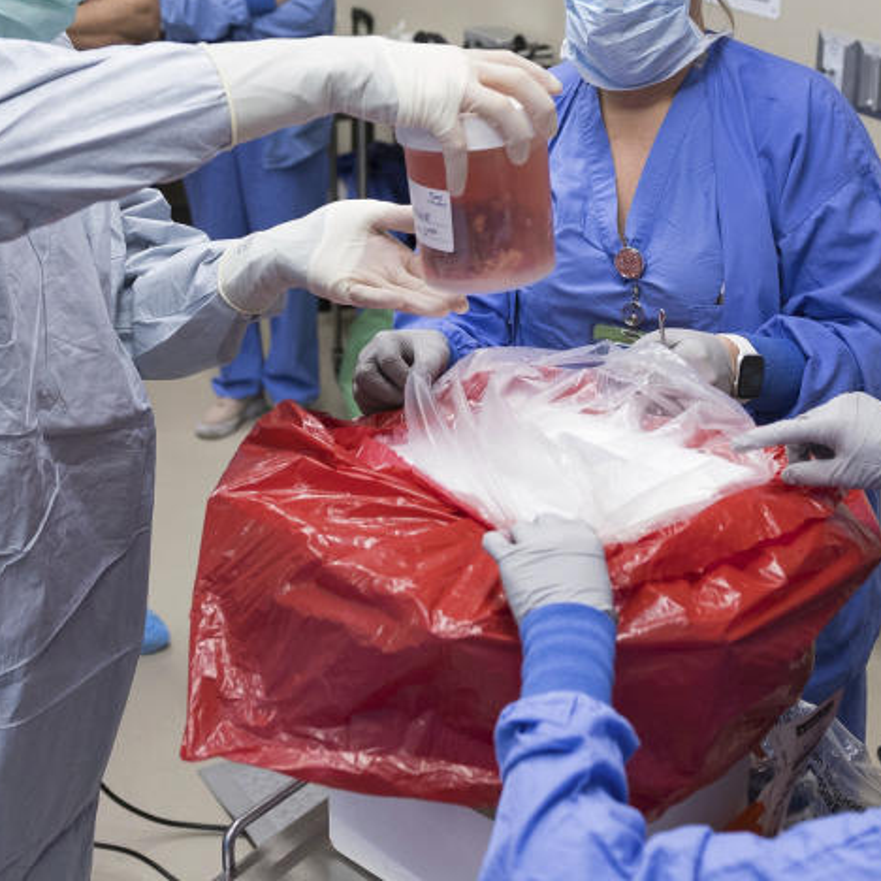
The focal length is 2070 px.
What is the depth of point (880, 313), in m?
2.157
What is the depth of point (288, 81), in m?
1.627
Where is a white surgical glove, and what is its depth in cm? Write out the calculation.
Pixel: (384, 89)
Opposite edges: (219, 74), (554, 104)
Apparent span = √((554 − 219)² + (104 − 74)²) = 336 px
Physical span ≈ 26.6 cm
Distance from the camera = focal length × physical span ÷ apparent span = 2070 × 26.6 ÷ 336 = 163.9 cm
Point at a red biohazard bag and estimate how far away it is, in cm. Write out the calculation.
Pixel: (435, 629)
Opposite edges: (192, 612), (825, 624)
Apparent span = √((825 − 192)² + (624 − 612)²) = 633 px
Physical span ≈ 51.3 cm
Distance from the camera = focal length × physical span ÷ apparent span = 2070 × 51.3 ÷ 633 = 167.8 cm
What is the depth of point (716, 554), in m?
1.674
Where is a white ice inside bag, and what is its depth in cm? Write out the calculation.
Pixel: (578, 439)
Opposite edges: (409, 424), (770, 465)
Apparent span = √((770 − 409)² + (465 − 424)²) = 363 px
Physical span ≈ 32.1 cm
Distance from the camera = focal length × physical span ÷ apparent span = 2070 × 32.1 ÷ 363 = 183.0 cm
